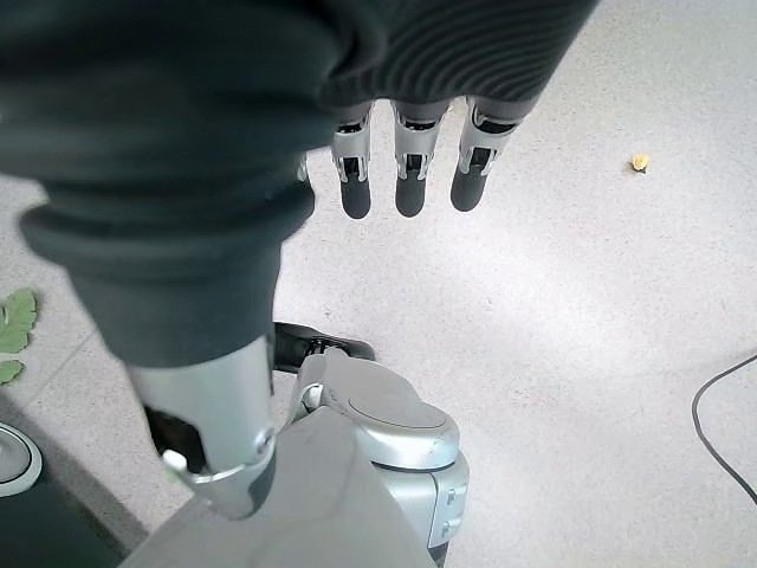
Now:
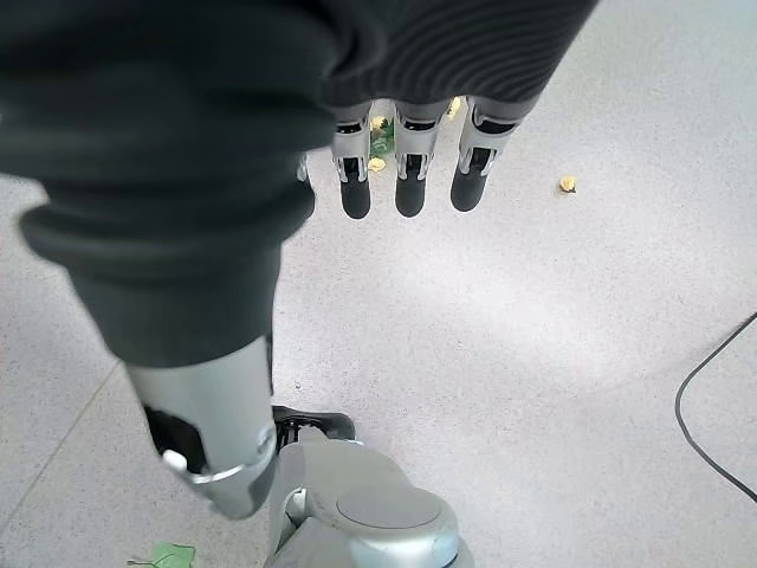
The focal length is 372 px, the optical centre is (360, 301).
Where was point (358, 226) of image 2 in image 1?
hidden
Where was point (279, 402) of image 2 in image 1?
[307, 324]
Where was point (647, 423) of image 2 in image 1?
[657, 414]
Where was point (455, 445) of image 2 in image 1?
[465, 397]
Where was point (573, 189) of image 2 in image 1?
[643, 170]
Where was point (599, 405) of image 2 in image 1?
[613, 388]
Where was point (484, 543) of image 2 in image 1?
[473, 488]
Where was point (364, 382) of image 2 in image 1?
[390, 322]
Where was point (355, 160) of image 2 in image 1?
on the gripper
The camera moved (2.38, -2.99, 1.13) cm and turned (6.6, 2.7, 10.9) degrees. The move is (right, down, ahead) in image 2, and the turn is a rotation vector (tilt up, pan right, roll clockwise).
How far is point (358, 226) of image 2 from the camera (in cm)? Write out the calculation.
Same point in image 1: hidden, so can't triangulate
Depth by eye ≈ 61.6 cm
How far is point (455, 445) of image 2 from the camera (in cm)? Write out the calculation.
Same point in image 1: (465, 397)
Lens distortion: small
With the camera's turn undone = (465, 397) rotated by (-6.6, -2.7, -10.9) degrees = (470, 422)
Shift in y = 422 - 445 = -23 px
Pixels from centre = 422 - 301 = 121 px
Depth = (focal length × move down - pixels from centre × move ahead) / shift = (372 × (-2.99) - 121 × 1.13) / (-23) = (-1112.28 - 136.73) / (-23) = -1249.01 / (-23) = 54.3 cm
